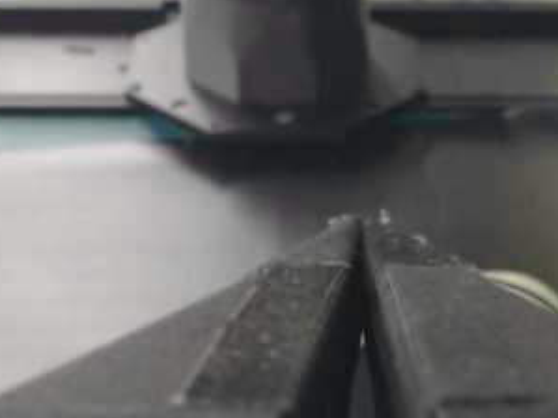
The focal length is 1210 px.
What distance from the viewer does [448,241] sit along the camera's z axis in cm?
76.1

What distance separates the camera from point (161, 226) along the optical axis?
0.78 meters

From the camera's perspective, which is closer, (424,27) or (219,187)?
(219,187)

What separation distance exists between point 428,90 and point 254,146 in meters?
0.14

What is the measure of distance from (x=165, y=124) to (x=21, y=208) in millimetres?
144

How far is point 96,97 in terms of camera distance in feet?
3.01

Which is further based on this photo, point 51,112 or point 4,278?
point 51,112

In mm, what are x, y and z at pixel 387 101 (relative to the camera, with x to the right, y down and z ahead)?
(79, -78, 880)

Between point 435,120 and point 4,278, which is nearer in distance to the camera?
point 4,278

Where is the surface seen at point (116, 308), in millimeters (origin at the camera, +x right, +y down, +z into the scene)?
(-93, 57, 702)

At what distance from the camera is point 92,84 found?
3.169 feet

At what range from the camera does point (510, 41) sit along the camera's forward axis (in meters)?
1.04

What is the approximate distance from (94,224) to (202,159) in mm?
108

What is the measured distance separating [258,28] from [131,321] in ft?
0.81

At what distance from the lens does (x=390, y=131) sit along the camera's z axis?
890 millimetres

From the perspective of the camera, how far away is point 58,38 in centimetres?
104.7

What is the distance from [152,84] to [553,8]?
1.281 ft

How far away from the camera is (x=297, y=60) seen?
847 millimetres

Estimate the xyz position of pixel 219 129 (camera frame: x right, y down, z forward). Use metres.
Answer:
(-0.041, -0.055, 0.841)

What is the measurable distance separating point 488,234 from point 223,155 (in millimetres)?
202

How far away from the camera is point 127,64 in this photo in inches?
39.41
